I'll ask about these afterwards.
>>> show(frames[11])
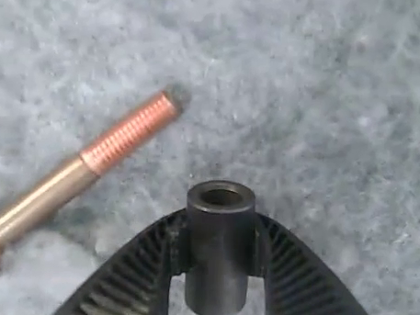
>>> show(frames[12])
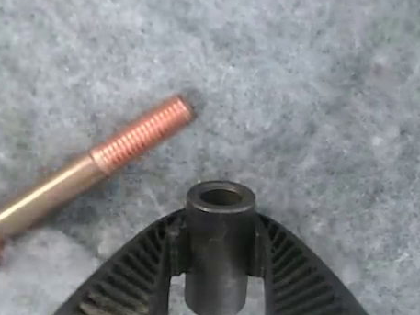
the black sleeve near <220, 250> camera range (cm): 10.9
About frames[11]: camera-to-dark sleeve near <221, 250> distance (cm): 10.9
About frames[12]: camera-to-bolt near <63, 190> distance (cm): 11.9
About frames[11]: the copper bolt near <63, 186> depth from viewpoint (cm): 12.2
